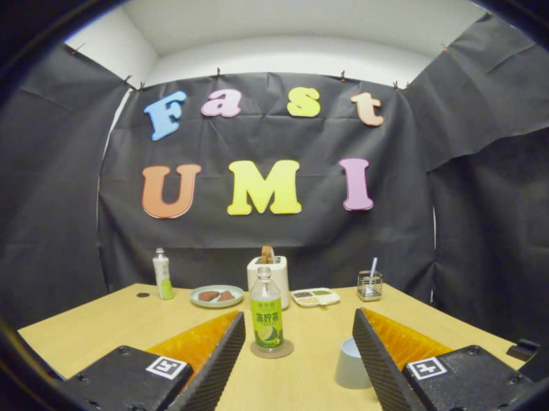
Operator: Any pale grey cup in view? Yes or no?
Robot: Yes
Operator: Check which of point <214, 324> and the round coaster is farther from the camera. Answer in a sentence.
Robot: As for point <214, 324> and the round coaster, the farther away is the round coaster.
Operator: Give the pixel coordinates of the white toaster.
Robot: <269, 280>
Operator: which one closer to camera, the small divided dish or point <284, 148>? Answer in a sentence.
Robot: Between point <284, 148> and the small divided dish, the nearer to the camera turns out to be the small divided dish.
Operator: For this image, determine the depth of point <185, 366>. Give it in m. Answer in a sentence.
Robot: Point <185, 366> appears at a camera distance of 0.061 meters.
